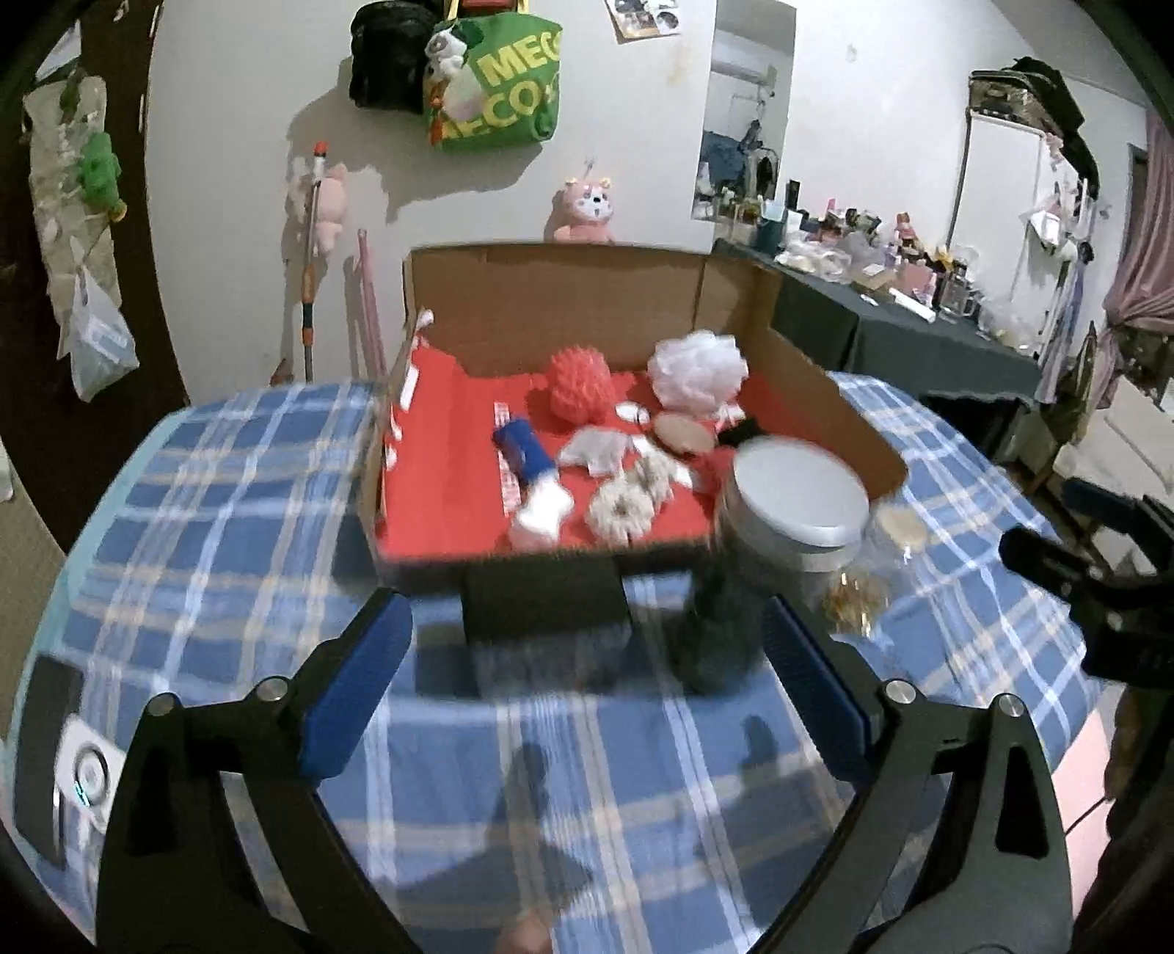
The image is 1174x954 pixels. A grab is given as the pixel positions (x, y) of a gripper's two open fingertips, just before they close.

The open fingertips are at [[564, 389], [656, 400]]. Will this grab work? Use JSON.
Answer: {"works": false, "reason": "finger_hits_object"}

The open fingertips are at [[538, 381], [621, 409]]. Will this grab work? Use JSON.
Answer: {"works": true}

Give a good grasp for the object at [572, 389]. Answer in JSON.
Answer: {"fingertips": [[532, 391], [625, 399]]}

